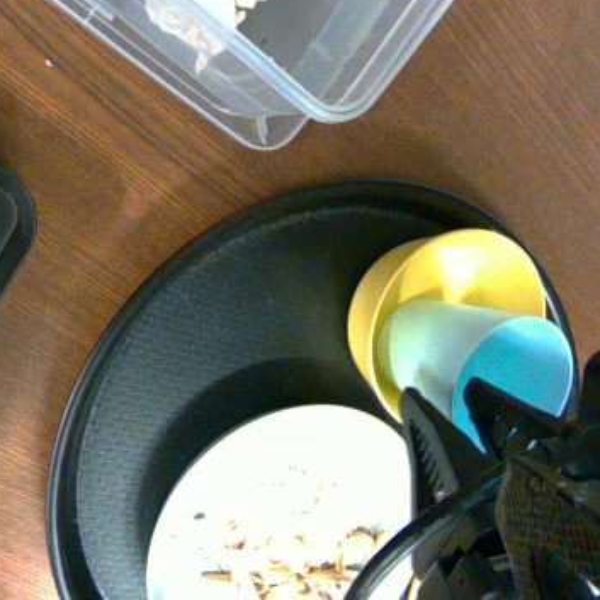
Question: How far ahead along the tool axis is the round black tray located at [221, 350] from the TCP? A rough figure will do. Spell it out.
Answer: Twenty centimetres.

